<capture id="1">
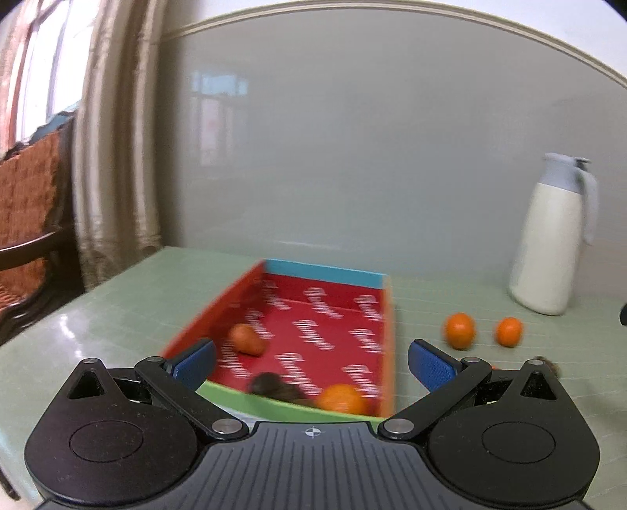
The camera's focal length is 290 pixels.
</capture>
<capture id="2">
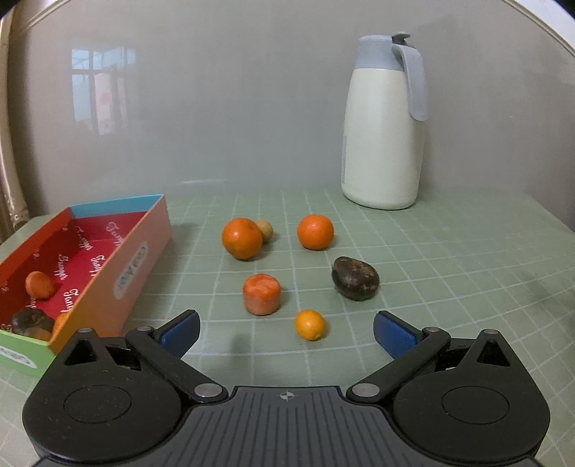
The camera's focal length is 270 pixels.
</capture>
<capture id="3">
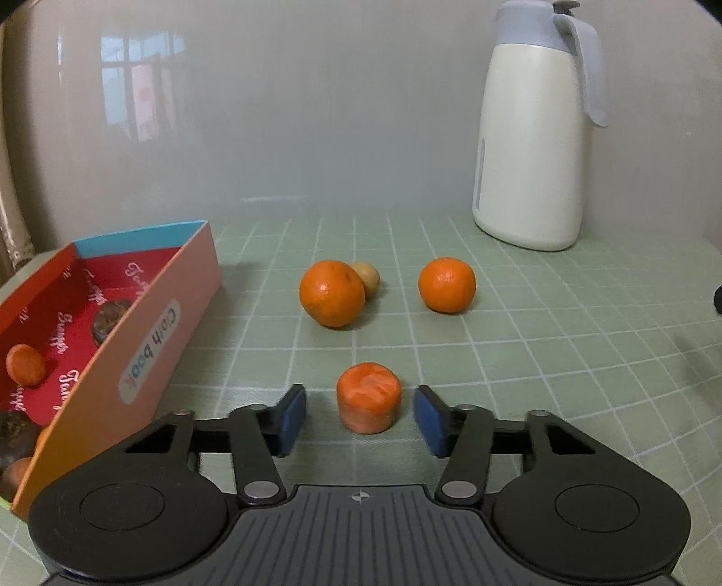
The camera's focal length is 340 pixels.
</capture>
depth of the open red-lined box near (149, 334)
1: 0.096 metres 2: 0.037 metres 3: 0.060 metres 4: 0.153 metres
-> 4
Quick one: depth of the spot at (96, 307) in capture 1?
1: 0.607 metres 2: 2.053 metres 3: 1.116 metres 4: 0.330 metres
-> 4
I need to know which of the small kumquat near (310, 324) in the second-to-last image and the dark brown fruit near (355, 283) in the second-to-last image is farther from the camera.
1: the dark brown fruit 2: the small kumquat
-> 1
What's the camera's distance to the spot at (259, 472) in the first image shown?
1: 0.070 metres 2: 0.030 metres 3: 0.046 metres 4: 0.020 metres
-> 3
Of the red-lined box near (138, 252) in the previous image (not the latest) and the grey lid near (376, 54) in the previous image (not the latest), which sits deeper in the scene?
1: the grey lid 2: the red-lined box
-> 1
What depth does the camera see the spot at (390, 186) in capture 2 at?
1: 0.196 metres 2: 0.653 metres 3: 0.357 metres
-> 3
